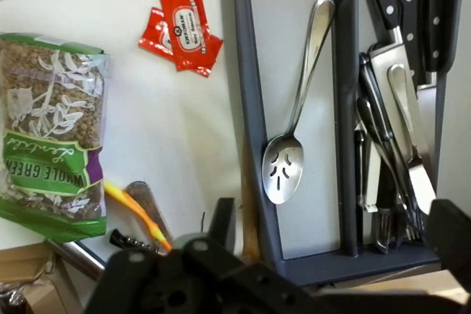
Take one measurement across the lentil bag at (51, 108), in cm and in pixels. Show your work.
Real size ≈ 21.2 cm
Opposite edges: (41, 234), (58, 39)
Apparent size = √((58 - 41)² + (234 - 39)²) = 196 px
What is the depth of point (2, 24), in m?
0.35
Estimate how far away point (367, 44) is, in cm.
38.9
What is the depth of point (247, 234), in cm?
46.7
